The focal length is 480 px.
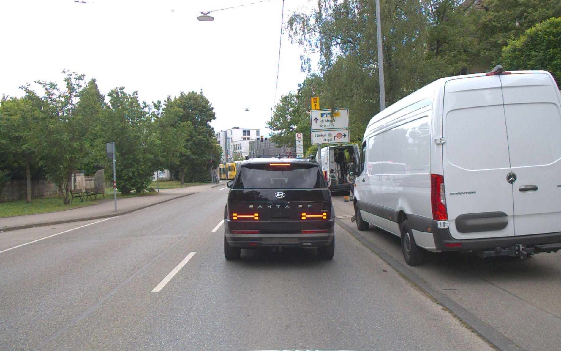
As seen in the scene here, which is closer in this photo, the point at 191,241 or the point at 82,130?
the point at 191,241

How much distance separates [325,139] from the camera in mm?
25148

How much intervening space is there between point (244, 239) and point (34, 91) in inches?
793

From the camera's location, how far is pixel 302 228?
741 cm

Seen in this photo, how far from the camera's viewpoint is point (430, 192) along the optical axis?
6.46 m

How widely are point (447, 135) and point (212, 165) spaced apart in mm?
65332

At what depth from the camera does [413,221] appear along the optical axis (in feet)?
24.3

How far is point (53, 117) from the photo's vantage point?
23.1 meters

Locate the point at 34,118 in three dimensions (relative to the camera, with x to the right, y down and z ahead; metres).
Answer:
(-12.02, -2.64, 23.43)

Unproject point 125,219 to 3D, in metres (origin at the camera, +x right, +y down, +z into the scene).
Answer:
(-5.67, 1.55, 17.63)

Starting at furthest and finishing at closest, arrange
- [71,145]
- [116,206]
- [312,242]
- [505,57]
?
[116,206]
[71,145]
[505,57]
[312,242]

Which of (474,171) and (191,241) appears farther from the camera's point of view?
(191,241)

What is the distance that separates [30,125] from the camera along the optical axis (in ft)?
78.6

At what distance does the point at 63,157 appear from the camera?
24.1 meters

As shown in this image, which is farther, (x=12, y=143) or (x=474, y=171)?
(x=12, y=143)

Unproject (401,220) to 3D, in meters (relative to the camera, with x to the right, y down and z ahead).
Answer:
(2.01, 0.72, 7.97)

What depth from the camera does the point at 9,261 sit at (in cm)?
945

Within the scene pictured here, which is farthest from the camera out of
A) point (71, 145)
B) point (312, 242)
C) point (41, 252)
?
point (71, 145)

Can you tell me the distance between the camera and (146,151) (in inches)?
1380

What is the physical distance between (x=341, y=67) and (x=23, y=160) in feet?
58.1

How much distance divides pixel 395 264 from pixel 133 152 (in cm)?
2963

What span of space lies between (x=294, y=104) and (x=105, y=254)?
59.1m

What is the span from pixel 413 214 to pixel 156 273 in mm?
3940
